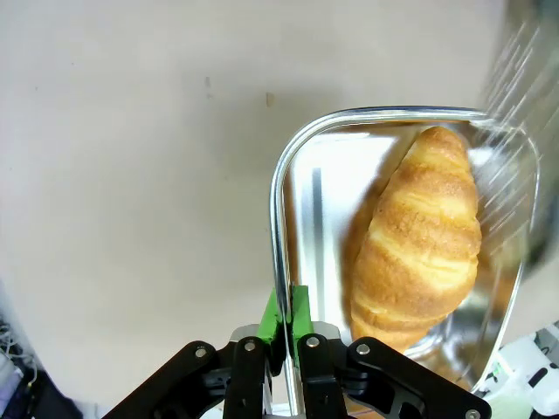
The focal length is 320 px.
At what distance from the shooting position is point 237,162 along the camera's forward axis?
0.296m

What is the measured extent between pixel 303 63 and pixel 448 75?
6.47 inches

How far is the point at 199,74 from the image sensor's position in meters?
0.265

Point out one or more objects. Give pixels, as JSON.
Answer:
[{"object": "croissant", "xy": [419, 240]}, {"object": "container", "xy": [281, 192]}]

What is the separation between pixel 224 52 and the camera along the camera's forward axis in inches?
10.29

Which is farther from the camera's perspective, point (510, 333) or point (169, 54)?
point (510, 333)

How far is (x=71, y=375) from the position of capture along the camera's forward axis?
0.359 metres

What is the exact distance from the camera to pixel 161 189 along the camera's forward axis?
0.295 m

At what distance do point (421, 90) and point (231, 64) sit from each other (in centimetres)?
19.5

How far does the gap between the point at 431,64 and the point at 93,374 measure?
0.590 meters

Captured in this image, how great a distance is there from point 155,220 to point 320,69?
220 millimetres

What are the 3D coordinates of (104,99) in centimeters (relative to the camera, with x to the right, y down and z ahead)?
(-16.8, -11.0, 25.8)

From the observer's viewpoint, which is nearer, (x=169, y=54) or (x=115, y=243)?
(x=169, y=54)

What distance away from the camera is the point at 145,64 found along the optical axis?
25.4 cm

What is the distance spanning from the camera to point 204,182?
0.299m

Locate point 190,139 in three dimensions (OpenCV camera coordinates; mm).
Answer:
(-83, -70, 283)

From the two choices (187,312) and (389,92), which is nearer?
(389,92)

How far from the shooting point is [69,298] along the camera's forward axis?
31.9cm
